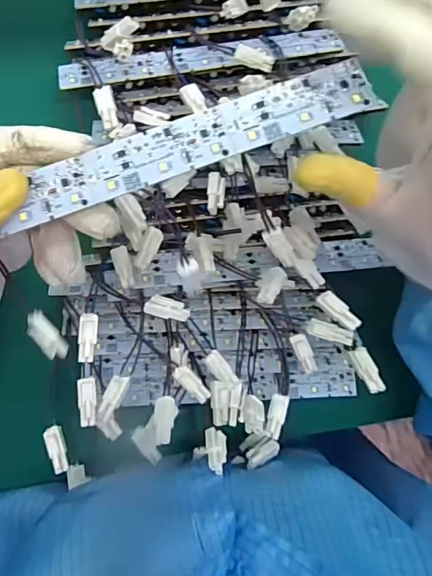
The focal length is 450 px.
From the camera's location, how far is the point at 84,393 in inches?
10.56

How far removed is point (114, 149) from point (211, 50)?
146 millimetres

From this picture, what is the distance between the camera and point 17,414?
34.8 centimetres

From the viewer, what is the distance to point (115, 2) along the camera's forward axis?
10.56 inches

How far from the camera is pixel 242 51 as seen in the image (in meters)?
0.249

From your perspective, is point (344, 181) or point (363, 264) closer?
point (344, 181)

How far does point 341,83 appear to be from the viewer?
0.622ft

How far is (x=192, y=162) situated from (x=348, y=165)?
6.6cm

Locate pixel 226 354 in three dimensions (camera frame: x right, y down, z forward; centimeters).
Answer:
(0.5, 4.2, 32.7)

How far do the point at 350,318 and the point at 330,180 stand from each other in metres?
0.109

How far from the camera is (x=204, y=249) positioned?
27.3cm

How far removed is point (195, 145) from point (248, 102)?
1.18 inches

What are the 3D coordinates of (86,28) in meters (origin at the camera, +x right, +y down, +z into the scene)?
(-0.087, -0.175, 0.265)

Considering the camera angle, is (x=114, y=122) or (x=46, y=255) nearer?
(x=46, y=255)

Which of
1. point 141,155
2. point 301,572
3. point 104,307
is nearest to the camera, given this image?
point 141,155

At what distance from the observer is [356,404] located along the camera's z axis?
40.5 cm

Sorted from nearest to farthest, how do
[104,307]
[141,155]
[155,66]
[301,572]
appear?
1. [141,155]
2. [301,572]
3. [155,66]
4. [104,307]

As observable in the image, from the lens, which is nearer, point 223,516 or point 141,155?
point 141,155

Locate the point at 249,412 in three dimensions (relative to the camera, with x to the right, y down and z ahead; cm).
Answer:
(1.6, 6.6, 27.6)

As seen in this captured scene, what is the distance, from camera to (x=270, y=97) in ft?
0.617

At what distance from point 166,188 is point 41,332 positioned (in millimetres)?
116

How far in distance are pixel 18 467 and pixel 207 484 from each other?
0.158 meters

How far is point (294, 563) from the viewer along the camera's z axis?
0.241m
